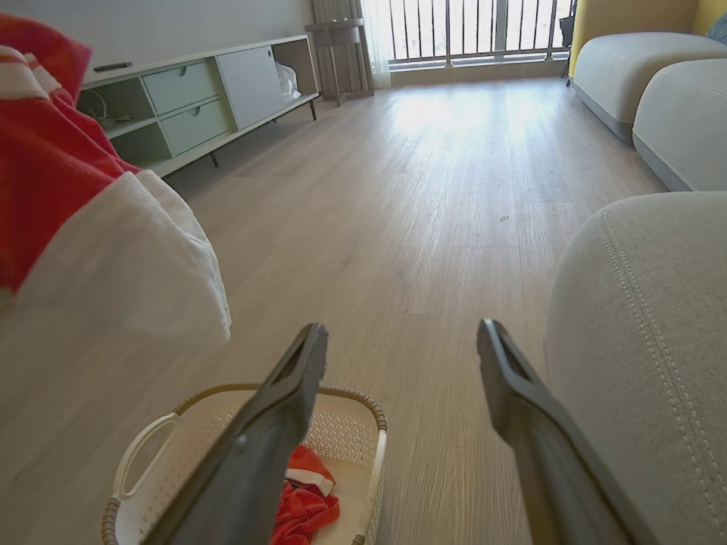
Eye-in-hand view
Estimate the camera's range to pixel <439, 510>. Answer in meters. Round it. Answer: About 0.50 m.
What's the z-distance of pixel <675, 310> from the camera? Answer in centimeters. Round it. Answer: About 26 cm.
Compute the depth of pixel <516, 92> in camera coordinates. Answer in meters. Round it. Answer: About 2.46 m.
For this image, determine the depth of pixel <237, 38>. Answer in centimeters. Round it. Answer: About 223 cm.
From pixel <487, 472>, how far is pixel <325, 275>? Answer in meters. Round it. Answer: About 0.63 m.
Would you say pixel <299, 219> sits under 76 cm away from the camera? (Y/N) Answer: N.
